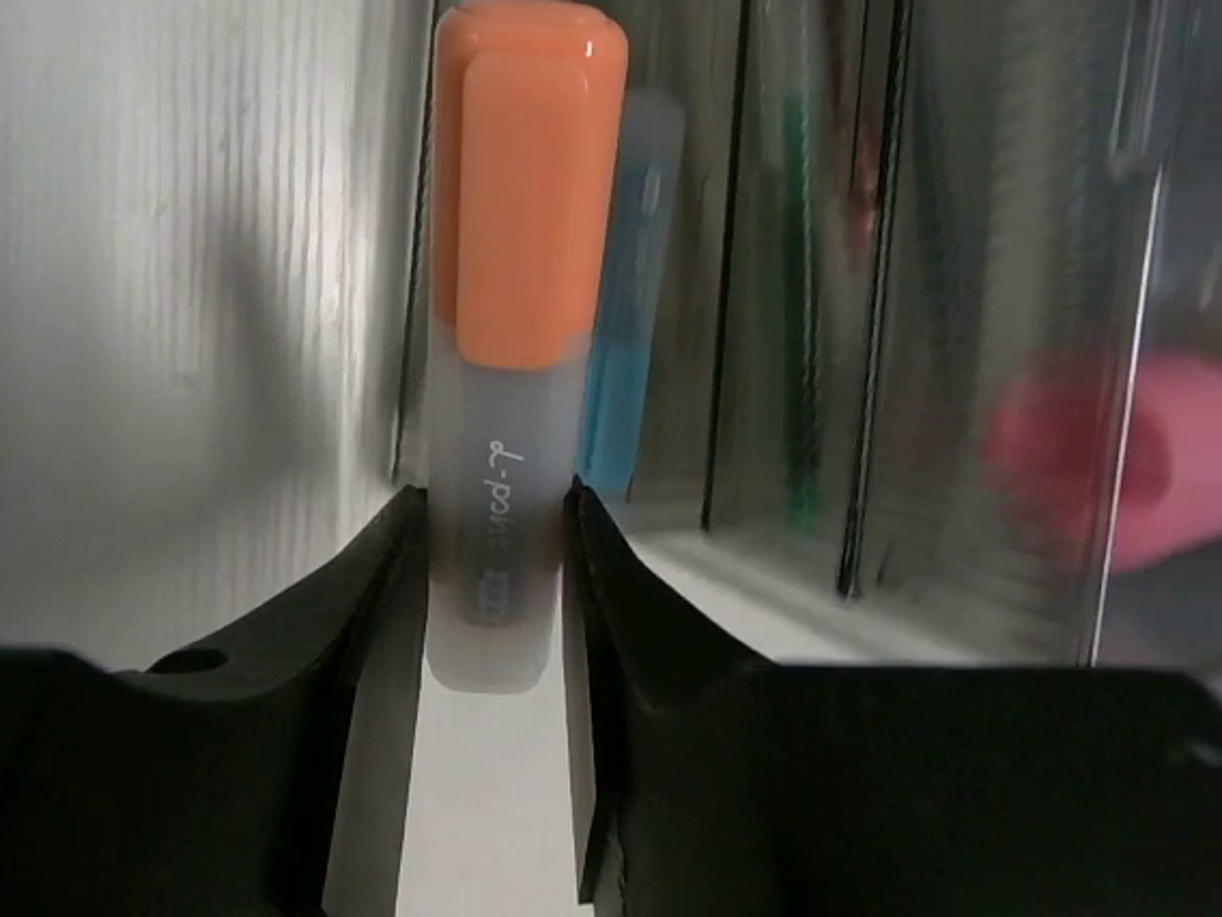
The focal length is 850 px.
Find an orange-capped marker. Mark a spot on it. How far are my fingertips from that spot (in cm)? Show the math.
Where the fingertips would meet: at (498, 507), depth: about 14.9 cm
Orange-capped marker: at (526, 67), depth: about 9.5 cm
Ahead = object depth - fingertip depth = 9.5 - 14.9 = -5.4 cm
Right of the fingertips: about 0.5 cm
Down from the fingertips: about -5.6 cm
Distance = sqrt(ahead^2 + right^2 + down^2) = sqrt((-5.4)^2 + 0.5^2 + (-5.6)^2) = 7.8 cm
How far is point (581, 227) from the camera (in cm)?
10.7
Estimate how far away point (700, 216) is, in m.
0.279
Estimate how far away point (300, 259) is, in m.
0.225
